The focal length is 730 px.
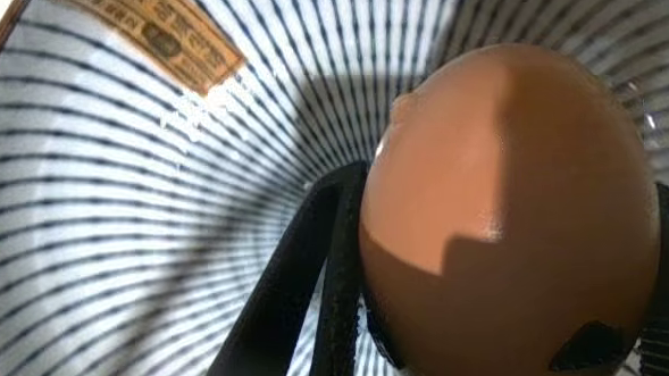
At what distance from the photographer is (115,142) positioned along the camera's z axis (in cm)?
16.3

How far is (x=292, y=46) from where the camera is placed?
164 millimetres

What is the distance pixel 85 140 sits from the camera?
0.527ft

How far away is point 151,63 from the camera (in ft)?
0.525

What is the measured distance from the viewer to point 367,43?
0.165m

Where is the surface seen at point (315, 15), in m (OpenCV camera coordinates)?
(-0.004, -0.037, 0.161)

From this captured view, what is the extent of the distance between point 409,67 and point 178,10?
51 millimetres

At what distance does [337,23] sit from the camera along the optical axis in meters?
0.162

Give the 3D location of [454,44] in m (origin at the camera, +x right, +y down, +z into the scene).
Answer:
(0.028, -0.032, 0.167)

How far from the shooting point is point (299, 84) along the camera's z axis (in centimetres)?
16.7

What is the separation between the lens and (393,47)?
0.166 m
